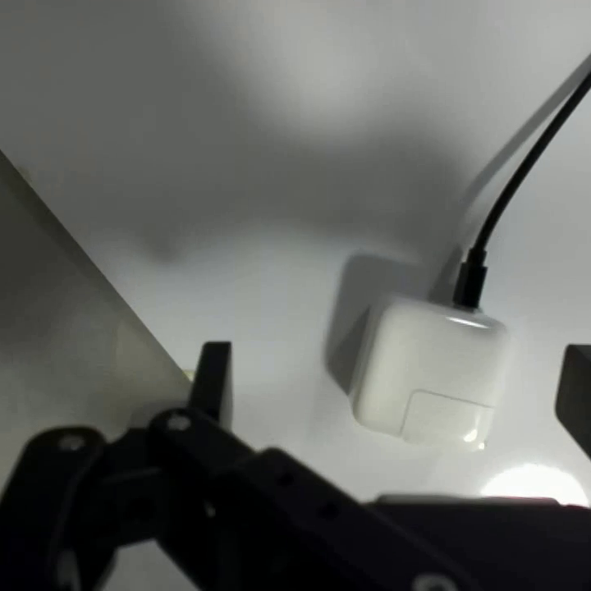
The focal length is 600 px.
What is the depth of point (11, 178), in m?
0.231
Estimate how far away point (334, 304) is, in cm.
22.4
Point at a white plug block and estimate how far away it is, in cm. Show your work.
Location: (431, 364)
Endpoints: (357, 360), (501, 387)
Size in the image = √((501 - 357)² + (387 - 360)²) = 147 px
Physical size ≈ 4.7 cm
Depth = focal length · physical size / size in the image = 600 · 4.7 / 147 = 19.2 cm
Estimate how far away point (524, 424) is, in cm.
22.5
